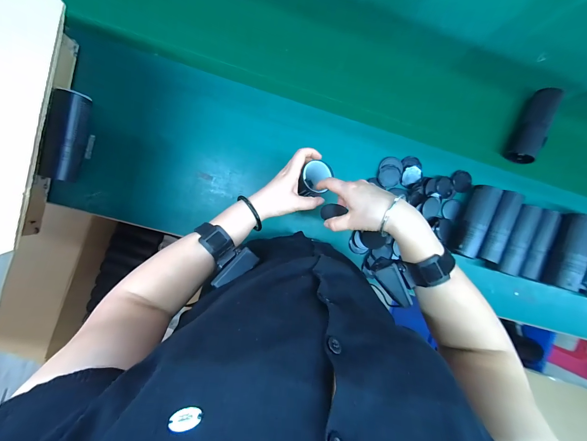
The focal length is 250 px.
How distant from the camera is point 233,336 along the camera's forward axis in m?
0.174

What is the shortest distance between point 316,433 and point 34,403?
185mm

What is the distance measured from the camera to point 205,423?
0.137 m

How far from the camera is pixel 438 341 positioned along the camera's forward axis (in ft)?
1.123

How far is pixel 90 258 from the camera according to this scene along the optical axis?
0.890 metres

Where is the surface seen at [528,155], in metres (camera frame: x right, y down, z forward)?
(0.536, -0.148, 0.574)

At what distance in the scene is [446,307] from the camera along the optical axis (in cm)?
31.4

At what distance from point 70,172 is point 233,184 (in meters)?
0.309

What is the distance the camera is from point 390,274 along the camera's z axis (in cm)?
32.6

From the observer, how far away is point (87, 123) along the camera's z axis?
505mm

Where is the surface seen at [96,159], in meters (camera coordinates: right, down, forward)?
(-0.406, -0.126, 0.518)

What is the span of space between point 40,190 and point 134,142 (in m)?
0.194

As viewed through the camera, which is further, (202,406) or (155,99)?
(155,99)

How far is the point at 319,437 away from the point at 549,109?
784 mm

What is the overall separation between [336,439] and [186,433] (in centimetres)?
8.3

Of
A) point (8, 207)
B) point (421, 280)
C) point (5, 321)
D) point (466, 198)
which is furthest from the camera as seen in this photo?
point (5, 321)

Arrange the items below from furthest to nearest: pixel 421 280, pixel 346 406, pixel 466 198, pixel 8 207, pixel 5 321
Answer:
1. pixel 5 321
2. pixel 466 198
3. pixel 8 207
4. pixel 421 280
5. pixel 346 406

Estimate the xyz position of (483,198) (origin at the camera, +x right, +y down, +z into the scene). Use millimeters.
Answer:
(427, -49, 566)

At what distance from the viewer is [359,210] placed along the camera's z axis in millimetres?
344

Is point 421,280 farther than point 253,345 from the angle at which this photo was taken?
Yes

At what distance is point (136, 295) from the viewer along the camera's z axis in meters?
0.289

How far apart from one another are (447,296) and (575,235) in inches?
19.15

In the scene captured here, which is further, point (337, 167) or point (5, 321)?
point (5, 321)
